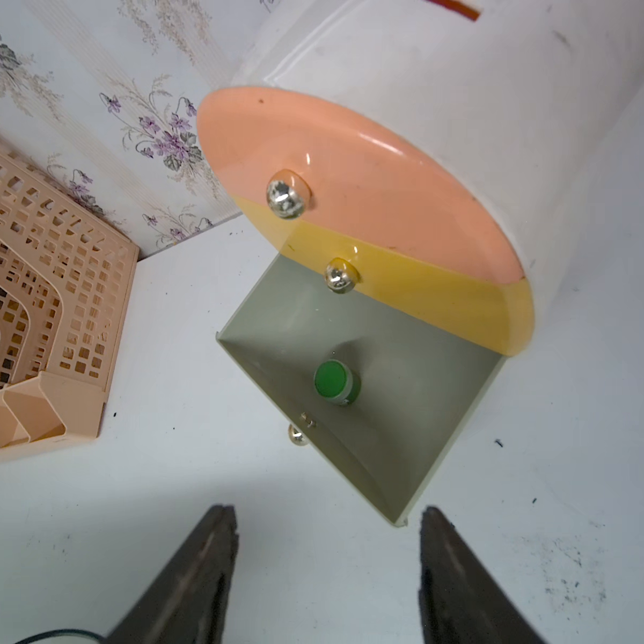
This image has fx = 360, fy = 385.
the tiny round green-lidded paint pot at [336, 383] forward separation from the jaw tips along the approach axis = 19.2 cm.
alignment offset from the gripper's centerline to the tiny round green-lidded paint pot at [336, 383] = 1.5 cm right and 9.7 cm down.
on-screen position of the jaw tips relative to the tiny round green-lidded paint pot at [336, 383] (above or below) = Below.
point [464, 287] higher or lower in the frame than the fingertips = Higher.
